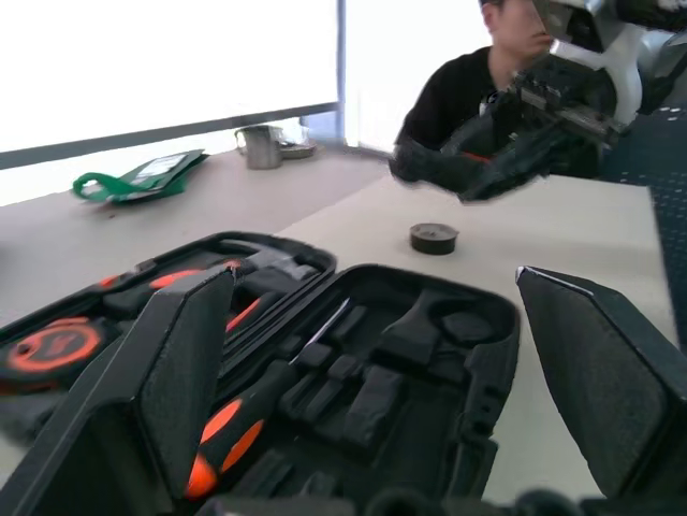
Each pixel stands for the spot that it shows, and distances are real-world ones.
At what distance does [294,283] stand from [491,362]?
0.158m

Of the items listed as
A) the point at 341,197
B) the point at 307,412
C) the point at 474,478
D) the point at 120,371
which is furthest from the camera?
the point at 341,197

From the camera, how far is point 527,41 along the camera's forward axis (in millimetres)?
759

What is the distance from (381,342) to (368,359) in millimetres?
14

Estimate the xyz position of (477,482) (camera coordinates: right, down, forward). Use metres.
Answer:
(0.056, 0.093, 0.176)

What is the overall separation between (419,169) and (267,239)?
0.582 ft

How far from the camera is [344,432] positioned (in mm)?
208

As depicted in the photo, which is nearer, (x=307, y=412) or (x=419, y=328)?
(x=307, y=412)

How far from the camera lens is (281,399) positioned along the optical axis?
0.227 meters

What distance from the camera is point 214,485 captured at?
0.611 feet

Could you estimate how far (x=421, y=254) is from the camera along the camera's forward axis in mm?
447

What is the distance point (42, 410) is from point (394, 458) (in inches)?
7.06

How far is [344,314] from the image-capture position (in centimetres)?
31.0

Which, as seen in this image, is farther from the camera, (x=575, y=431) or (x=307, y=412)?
(x=307, y=412)

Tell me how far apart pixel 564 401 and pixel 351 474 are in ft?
0.462

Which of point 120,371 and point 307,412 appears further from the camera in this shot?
point 307,412

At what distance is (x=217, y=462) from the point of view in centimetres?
18.9

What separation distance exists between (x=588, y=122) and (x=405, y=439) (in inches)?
8.12

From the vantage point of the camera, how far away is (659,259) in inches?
17.13

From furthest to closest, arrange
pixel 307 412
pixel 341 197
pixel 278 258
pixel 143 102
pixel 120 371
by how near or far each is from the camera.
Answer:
pixel 143 102
pixel 341 197
pixel 278 258
pixel 307 412
pixel 120 371

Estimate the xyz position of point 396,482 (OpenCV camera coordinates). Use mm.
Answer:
(24, 101, 193)

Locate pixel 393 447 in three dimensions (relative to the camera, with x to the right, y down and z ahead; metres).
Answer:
(0.025, 0.094, 0.211)

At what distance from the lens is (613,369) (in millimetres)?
68
